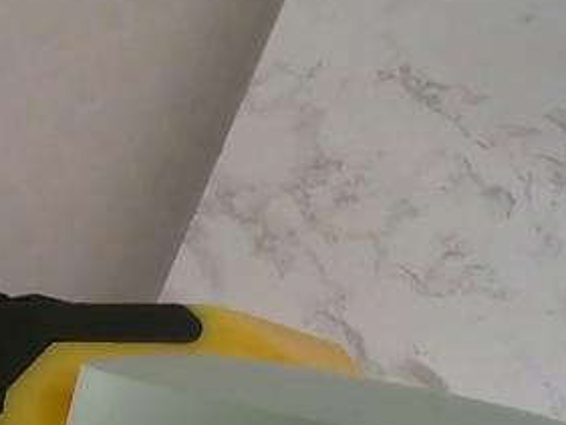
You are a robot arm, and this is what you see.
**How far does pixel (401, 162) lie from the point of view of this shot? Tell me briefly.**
Estimated at 0.546 m.

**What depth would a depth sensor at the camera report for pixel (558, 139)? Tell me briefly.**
It's about 0.470 m away.

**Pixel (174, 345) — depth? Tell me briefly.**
Looks like 0.115 m.

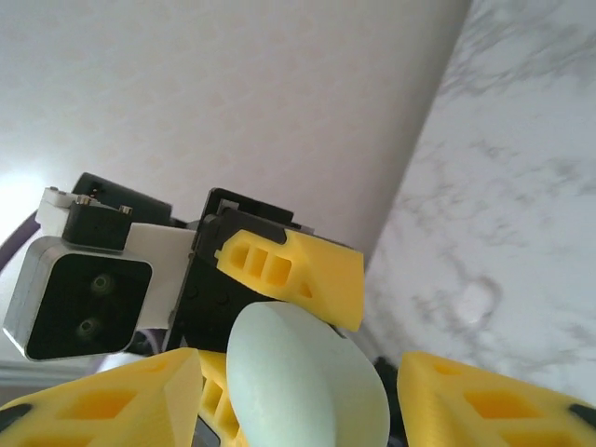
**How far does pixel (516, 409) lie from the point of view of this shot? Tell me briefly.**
Estimated at 0.068 m.

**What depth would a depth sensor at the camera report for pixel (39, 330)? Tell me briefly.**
It's about 0.126 m away.

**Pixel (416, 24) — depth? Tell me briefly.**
Looks like 0.696 m.

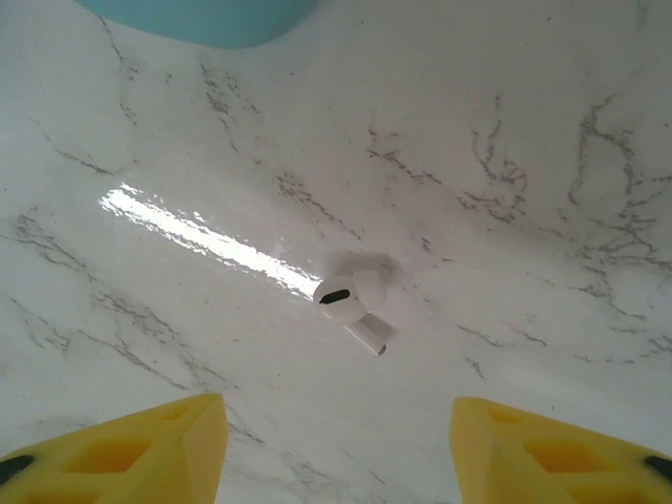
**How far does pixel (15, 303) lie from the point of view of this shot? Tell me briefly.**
Estimated at 0.159 m.

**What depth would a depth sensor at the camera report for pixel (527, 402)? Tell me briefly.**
It's about 0.145 m away.

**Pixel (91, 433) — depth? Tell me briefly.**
Looks like 0.071 m.

